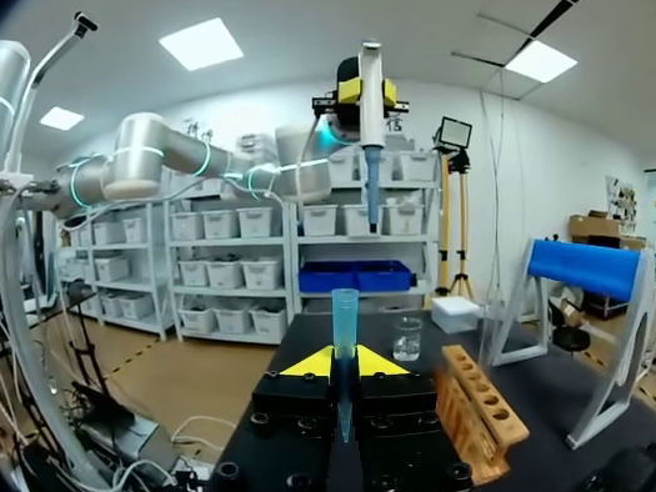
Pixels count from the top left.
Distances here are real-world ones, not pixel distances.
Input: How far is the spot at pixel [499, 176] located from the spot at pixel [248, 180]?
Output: 2.7 meters
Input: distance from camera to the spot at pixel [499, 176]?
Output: 2.3 meters
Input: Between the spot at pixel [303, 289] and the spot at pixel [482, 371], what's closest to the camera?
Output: The spot at pixel [482, 371]
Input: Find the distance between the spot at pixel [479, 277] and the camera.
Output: 2.4 meters
